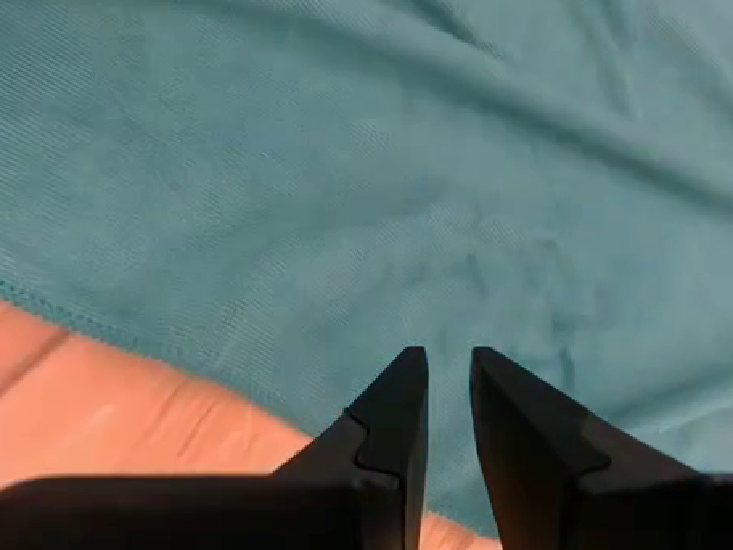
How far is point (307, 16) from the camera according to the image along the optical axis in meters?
0.182

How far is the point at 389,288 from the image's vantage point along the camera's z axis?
0.184m

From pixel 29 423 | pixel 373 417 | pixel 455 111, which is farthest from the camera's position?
pixel 455 111

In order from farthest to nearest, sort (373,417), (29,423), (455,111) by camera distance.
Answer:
1. (455,111)
2. (29,423)
3. (373,417)

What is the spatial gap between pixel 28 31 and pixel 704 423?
30.4cm

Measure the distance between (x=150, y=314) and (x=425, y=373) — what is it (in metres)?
0.099

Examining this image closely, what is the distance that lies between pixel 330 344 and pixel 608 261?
131 mm

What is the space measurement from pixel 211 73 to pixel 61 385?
4.01 inches

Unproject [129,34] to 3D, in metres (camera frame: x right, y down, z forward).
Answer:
(-0.070, -0.072, 0.161)

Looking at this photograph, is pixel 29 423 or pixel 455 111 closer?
pixel 29 423

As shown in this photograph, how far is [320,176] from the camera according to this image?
0.178m

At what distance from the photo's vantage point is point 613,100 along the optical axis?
231 mm

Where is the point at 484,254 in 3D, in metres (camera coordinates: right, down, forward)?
(0.046, -0.008, 0.199)

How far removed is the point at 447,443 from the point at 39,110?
0.165 metres

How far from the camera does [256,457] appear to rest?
163 mm

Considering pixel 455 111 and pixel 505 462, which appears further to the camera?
pixel 455 111

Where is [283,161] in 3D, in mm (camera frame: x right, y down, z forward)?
(-27, -37, 174)

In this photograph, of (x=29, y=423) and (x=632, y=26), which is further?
(x=632, y=26)

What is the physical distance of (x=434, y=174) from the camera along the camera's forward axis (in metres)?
0.195

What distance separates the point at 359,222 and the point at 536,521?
12.7 centimetres

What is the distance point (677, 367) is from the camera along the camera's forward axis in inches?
9.17

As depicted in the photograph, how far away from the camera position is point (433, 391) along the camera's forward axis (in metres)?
0.186

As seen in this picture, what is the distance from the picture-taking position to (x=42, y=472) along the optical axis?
5.64 inches
